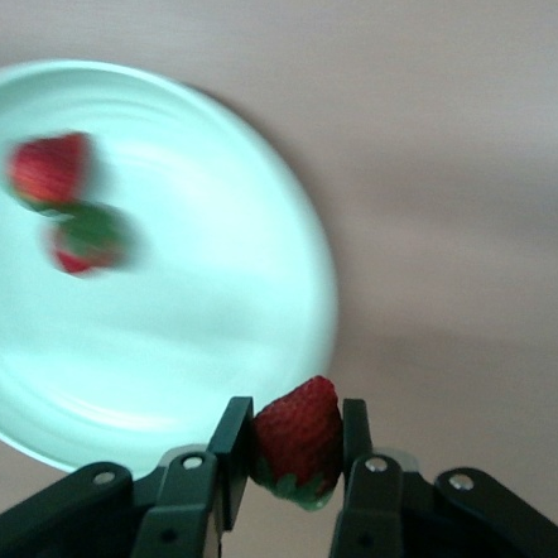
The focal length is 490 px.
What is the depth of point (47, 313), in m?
0.248
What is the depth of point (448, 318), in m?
0.245
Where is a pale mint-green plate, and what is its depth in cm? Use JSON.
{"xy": [114, 365], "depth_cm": 25.4}
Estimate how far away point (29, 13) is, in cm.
21.4
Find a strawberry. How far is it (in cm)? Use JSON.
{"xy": [296, 460], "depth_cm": 13.7}
